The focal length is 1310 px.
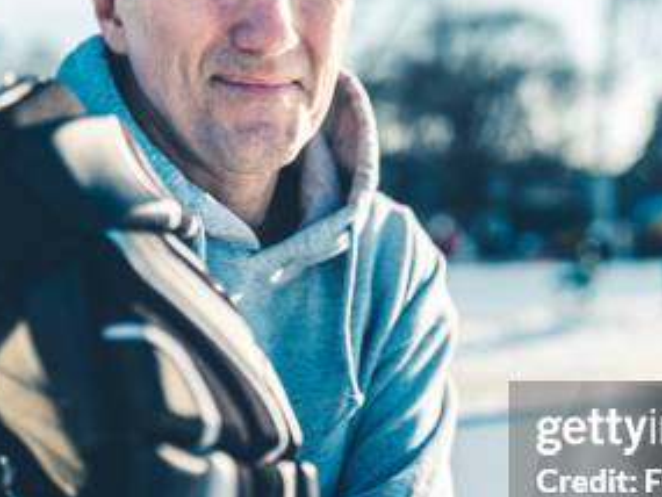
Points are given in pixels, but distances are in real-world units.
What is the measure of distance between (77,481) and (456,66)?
86.5ft

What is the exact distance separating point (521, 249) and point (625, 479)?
74.7 feet

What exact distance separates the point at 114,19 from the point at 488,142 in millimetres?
27510

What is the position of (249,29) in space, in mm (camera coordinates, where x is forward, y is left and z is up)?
(813, 50, 135)

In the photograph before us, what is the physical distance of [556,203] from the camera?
2770 centimetres

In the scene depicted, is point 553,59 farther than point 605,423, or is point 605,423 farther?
point 553,59

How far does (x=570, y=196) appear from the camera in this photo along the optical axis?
28.0 meters

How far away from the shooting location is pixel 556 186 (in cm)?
2847

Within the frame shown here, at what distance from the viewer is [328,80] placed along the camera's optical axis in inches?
34.7

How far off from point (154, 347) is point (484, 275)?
2013cm

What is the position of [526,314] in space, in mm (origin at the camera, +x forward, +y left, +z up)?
(13711, -2047, -694)

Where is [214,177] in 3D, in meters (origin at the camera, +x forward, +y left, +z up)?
(0.91, 0.08, 0.05)

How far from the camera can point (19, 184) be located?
1.70ft

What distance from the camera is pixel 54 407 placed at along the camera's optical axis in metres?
0.51

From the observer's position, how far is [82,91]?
0.91m

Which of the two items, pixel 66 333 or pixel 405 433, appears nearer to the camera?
pixel 66 333

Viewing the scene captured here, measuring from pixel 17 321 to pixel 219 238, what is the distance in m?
0.39

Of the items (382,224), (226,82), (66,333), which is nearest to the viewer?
(66,333)

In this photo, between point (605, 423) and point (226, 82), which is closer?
point (226, 82)

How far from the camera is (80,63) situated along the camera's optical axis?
0.93 metres

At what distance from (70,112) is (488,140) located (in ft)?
91.5

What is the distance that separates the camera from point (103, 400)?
50 centimetres

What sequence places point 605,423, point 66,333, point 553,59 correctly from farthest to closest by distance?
point 553,59 → point 605,423 → point 66,333
